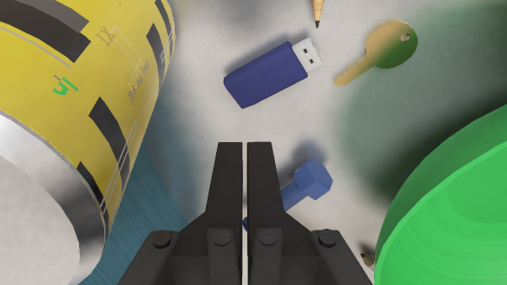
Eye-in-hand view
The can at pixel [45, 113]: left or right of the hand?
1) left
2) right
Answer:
1) left
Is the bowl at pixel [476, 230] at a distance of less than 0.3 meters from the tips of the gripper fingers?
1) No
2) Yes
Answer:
2) Yes
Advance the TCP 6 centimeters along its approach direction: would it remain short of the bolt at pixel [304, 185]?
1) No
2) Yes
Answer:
1) No
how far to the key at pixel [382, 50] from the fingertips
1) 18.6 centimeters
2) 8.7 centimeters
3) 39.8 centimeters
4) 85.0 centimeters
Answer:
2) 8.7 centimeters
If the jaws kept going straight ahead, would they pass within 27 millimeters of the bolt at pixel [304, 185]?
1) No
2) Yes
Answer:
1) No
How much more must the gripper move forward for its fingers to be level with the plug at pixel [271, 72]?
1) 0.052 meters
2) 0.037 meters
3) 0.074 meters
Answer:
1) 0.052 meters
